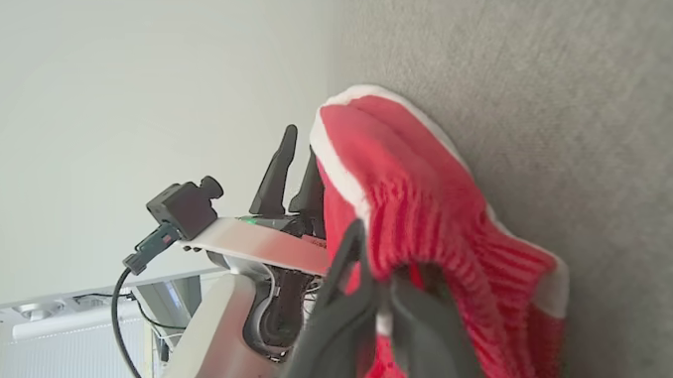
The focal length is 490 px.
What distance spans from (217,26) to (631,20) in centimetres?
66.7

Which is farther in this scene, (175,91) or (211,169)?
(211,169)

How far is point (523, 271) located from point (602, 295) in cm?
1.7

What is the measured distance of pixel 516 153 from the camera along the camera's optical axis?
12.8 centimetres

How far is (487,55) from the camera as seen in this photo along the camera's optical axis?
0.14 m

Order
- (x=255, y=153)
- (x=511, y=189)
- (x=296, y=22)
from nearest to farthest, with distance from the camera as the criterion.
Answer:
1. (x=511, y=189)
2. (x=296, y=22)
3. (x=255, y=153)

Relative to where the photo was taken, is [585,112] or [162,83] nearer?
[585,112]

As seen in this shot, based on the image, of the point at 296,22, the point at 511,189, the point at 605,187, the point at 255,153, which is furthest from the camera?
the point at 255,153

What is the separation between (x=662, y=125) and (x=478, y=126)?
68 mm

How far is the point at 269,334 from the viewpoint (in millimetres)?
342

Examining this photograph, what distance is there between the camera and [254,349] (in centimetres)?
33.9

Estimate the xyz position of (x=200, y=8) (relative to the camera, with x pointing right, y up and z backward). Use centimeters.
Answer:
(-18.4, 24.3, -65.2)

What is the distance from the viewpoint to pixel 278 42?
72.4 centimetres

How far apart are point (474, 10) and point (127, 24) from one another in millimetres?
626

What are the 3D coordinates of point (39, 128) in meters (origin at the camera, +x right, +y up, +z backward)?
(-0.450, 0.093, -0.764)

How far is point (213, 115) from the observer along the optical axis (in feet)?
2.70

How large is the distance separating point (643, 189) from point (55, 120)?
0.83 m

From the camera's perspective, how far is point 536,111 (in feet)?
0.38

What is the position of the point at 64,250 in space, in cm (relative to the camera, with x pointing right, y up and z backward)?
(-54.7, -12.2, -103.5)

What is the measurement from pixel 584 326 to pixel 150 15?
2.204 ft

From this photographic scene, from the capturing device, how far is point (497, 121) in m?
0.14

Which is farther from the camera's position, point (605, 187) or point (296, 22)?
point (296, 22)

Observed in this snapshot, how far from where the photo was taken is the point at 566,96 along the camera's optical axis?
0.10 meters
